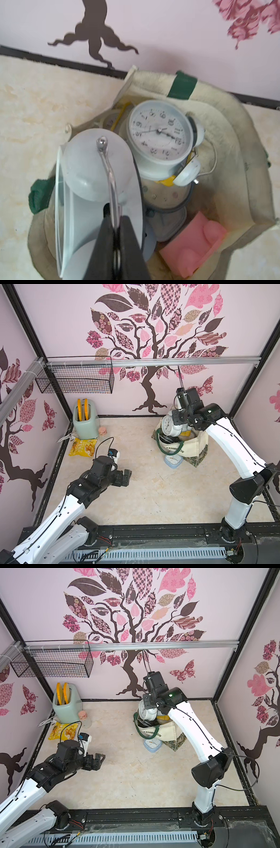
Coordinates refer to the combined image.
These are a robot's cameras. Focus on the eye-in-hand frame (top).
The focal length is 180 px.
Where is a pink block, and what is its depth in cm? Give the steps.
Position in the image: (192, 244)
Edge pixels: (170, 269), (217, 222)
Span in the image = √((217 − 170)² + (269 − 222)²) = 66 px
True span ≈ 11.4 cm
Depth = focal length × true span ÷ span in the image = 180 × 11.4 ÷ 66 = 31.1 cm
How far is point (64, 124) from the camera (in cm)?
45.5
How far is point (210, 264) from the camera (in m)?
0.253
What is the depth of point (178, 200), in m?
0.329
